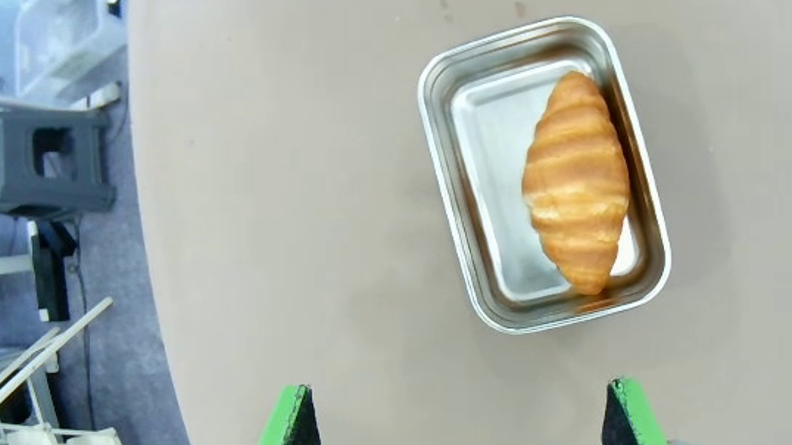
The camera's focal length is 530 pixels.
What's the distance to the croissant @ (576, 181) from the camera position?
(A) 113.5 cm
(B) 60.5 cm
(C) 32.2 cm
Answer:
C
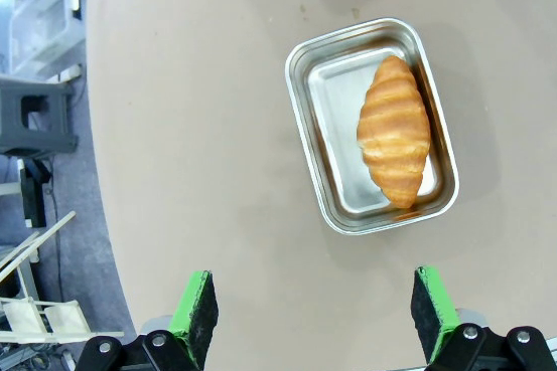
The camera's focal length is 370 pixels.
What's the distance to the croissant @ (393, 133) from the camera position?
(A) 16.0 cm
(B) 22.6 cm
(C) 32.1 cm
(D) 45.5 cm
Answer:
C
